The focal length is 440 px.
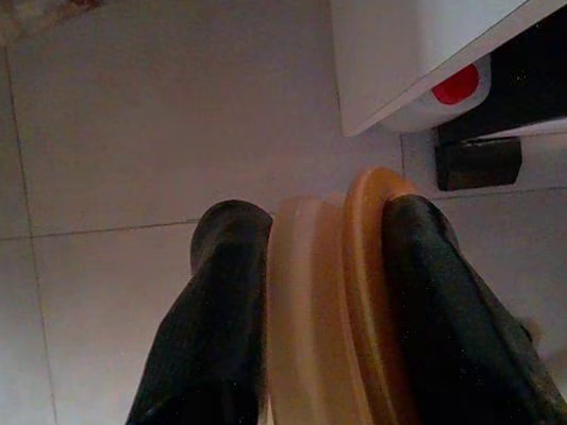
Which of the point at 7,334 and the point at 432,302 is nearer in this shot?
the point at 432,302

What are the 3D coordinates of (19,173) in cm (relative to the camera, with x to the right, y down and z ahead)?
(-38.2, -5.6, 62.8)

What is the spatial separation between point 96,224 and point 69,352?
7.92 inches

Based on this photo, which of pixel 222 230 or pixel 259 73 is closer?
pixel 222 230

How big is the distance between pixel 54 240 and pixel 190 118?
27.6 cm

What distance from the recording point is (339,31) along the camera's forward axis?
53.8 centimetres

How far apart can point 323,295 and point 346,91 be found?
50.3 centimetres

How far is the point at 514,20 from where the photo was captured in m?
0.176

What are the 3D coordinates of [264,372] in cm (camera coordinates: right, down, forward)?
(-0.3, 2.4, 6.6)

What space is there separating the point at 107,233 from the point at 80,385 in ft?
0.776

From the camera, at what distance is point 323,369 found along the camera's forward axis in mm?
66

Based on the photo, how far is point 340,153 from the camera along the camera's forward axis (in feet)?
1.924

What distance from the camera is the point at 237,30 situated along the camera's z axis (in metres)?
0.564

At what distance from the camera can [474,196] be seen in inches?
23.71

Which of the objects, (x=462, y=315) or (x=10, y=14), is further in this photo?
(x=10, y=14)

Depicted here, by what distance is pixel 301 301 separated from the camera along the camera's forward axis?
73mm

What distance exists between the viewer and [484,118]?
465mm
